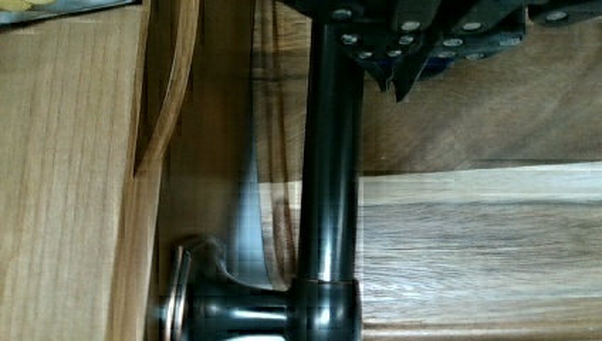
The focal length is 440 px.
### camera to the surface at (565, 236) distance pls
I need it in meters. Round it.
Roughly 0.21 m.

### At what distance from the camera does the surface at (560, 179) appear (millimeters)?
Roughly 216 mm.

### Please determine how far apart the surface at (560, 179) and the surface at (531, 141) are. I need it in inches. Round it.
Roughly 1 in.

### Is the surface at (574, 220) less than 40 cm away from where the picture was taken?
Yes.

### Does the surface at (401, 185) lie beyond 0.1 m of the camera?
Yes.

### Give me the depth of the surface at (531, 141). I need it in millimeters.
Roughly 220 mm.

